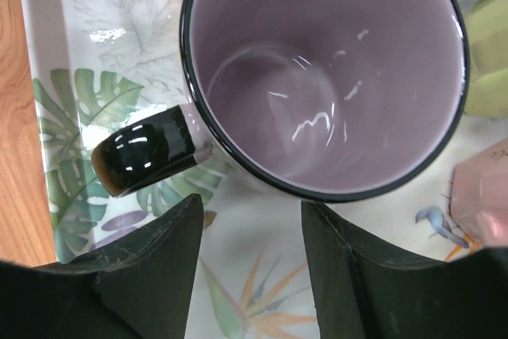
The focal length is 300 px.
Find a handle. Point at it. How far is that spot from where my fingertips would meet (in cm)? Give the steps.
Where the fingertips would meet: pixel (242, 204), depth ≈ 14.9 cm
Handle: pixel (159, 146), depth ≈ 8.5 cm
Ahead = object depth − fingertip depth = 8.5 − 14.9 = -6.4 cm
Right of the fingertips ≈ -2.1 cm
Down from the fingertips ≈ -2.4 cm
Total distance = √(ahead² + right² + down²) = √((-6.4)² + (-2.1)² + (-2.4)²) = 7.2 cm
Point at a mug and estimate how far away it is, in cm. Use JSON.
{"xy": [327, 80], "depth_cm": 15.6}
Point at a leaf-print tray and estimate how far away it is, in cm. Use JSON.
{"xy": [106, 72], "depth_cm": 15.6}
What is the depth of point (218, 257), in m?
0.162
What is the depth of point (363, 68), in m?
0.133
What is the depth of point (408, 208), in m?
0.186
